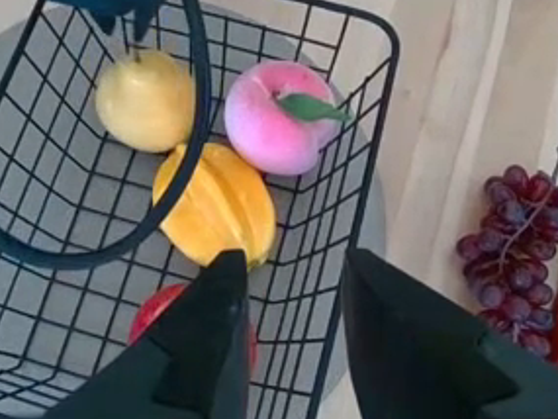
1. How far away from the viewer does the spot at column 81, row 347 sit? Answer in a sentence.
In camera coordinates, the spot at column 81, row 347 has a depth of 17.3 inches.
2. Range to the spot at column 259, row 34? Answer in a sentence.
The distance between the camera and the spot at column 259, row 34 comes out to 20.6 inches.
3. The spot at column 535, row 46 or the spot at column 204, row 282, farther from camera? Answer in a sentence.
Of the spot at column 535, row 46 and the spot at column 204, row 282, the one sitting further away is the spot at column 535, row 46.
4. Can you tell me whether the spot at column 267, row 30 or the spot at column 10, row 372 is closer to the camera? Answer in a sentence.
When the spot at column 267, row 30 and the spot at column 10, row 372 are compared by distance to the camera, the closer is the spot at column 10, row 372.
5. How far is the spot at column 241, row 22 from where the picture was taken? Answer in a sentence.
The distance between the camera and the spot at column 241, row 22 comes out to 20.6 inches.
